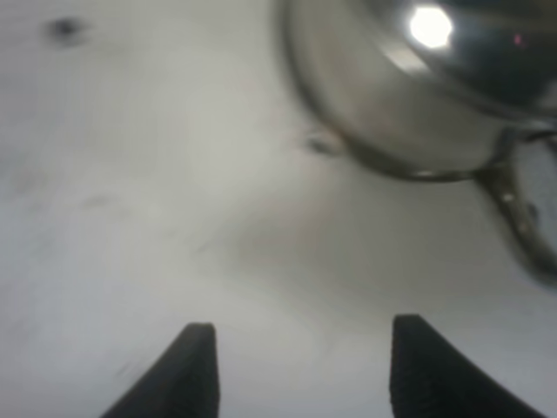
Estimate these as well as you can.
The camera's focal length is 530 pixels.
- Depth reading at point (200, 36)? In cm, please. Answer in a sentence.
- In camera coordinates, point (200, 36) has a depth of 17.4 cm.
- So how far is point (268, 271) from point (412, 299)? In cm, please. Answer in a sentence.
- Point (268, 271) and point (412, 299) are 5.1 cm apart.
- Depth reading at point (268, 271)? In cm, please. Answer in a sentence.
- The range from the camera to point (268, 271) is 18.4 cm.
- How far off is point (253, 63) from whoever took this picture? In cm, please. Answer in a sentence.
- The estimated depth of point (253, 63) from the camera is 17.5 cm.
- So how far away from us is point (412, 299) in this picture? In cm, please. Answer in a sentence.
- Along the camera's viewing axis, point (412, 299) is 18.6 cm out.
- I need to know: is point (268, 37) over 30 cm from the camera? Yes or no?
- No.
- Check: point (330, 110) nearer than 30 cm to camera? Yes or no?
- Yes.
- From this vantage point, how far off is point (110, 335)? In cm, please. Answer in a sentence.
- From the viewpoint of this photo, point (110, 335) is 18.6 cm away.
